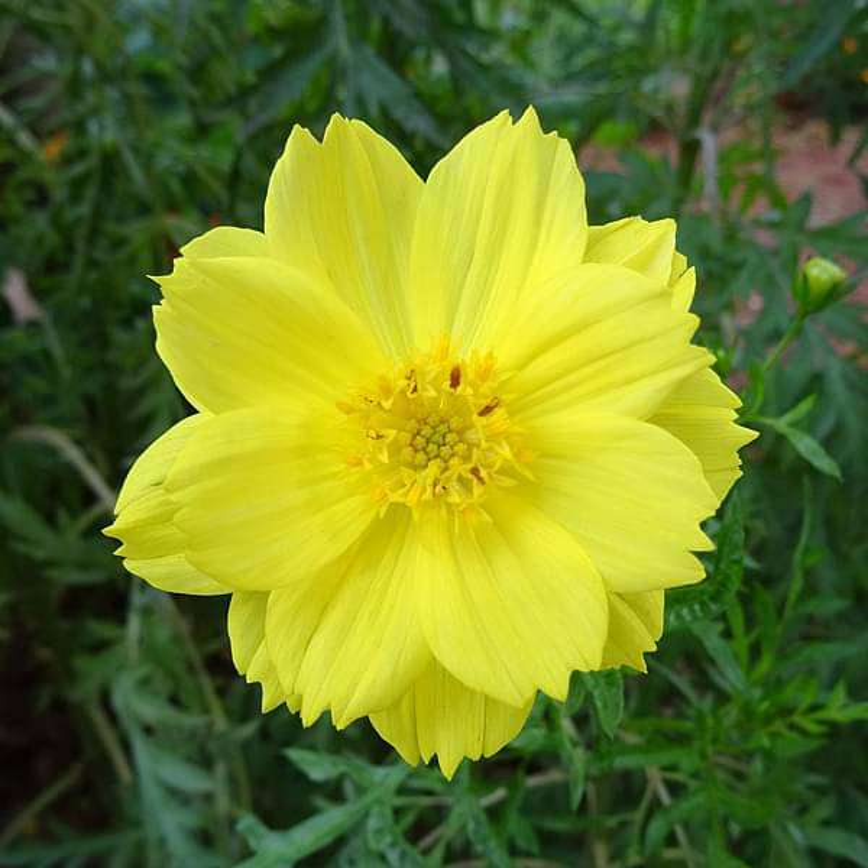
Guess how far point (807,356) is from the lens. I need it in centimeters.
22.9
Seen from the camera, which is farther off, the green leaf at (311,828) or the yellow disc floret?
green leaf
what depth is the small unopened bud at (818,284) at
I need it in centimeters.
16.1
How far from the camera would you say the yellow petal at (494,230) is? I need it in centimeters.
15.1
So how far is the green leaf at (311,828) from the yellow disc floret at (436,431)? I need it in centimeters.
6.0
how far away is point (614,651) from the camera in this shot
I need it in centimeters.
14.5
Report the depth value at point (401,324). I need it in centimeters.
15.7
The yellow petal at (494,230) from the small unopened bud at (818,284), distance? I need it in centimeters.
3.5
